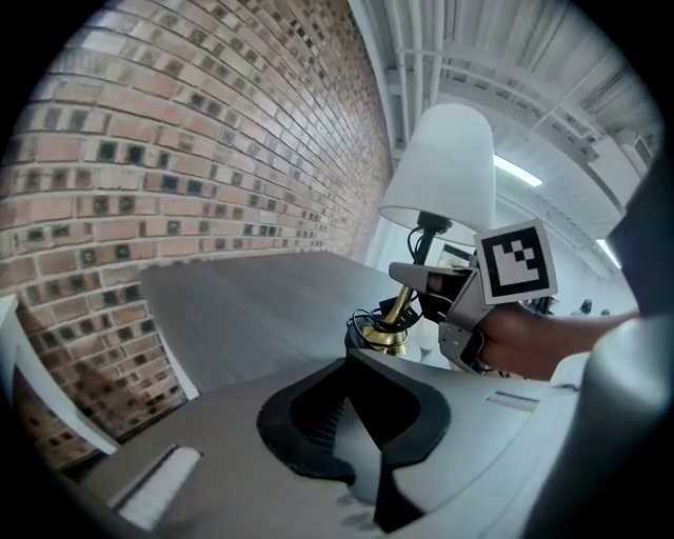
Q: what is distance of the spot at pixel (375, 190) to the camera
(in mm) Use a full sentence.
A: The spot at pixel (375, 190) appears at a camera distance of 2069 millimetres.
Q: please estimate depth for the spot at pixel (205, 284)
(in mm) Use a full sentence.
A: In this image, the depth of the spot at pixel (205, 284) is roughly 339 millimetres.
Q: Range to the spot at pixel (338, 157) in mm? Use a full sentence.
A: Along the camera's viewing axis, the spot at pixel (338, 157) is 957 millimetres out.
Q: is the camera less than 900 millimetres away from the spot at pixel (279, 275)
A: yes
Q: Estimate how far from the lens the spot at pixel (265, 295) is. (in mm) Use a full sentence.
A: From the viewpoint of this photo, the spot at pixel (265, 295) is 402 millimetres away.
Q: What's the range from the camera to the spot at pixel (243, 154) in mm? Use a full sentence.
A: Relative to the camera, the spot at pixel (243, 154) sits at a depth of 427 millimetres.
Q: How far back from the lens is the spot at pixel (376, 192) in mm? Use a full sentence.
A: From the viewpoint of this photo, the spot at pixel (376, 192) is 2146 millimetres away.
